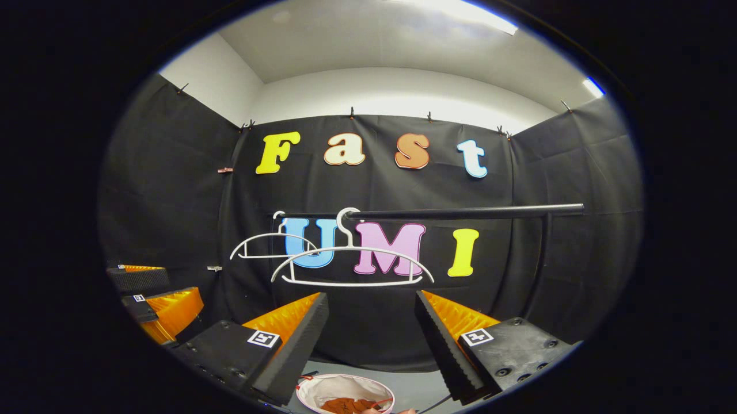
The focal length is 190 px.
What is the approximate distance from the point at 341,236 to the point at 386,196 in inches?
12.97

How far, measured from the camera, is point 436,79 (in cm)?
136.8

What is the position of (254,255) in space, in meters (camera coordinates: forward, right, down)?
(0.878, -0.657, 0.280)

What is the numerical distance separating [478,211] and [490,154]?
1118mm

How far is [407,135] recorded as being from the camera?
40.37 inches

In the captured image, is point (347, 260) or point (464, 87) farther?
point (464, 87)

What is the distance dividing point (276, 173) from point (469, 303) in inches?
56.26

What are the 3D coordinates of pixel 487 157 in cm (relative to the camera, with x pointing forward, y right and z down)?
(99.8, 78.5, -40.9)

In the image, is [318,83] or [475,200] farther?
[318,83]

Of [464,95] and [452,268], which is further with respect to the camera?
[464,95]

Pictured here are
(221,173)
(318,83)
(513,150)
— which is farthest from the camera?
(318,83)

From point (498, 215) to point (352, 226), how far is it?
2.513ft

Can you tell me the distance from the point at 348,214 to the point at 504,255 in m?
1.020

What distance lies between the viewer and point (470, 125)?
1.072 meters

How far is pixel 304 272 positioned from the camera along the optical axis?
2.944 feet

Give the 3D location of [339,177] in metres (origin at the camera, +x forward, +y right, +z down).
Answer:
(0.980, -0.163, -0.214)

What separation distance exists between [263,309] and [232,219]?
0.642 metres

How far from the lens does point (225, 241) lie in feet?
2.717

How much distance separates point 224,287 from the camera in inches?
30.73

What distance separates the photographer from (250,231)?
87.5 cm

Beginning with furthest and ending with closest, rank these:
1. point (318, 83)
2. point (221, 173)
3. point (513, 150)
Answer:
point (318, 83) > point (513, 150) > point (221, 173)

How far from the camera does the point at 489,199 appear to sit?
36.95 inches

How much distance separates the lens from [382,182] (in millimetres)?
969
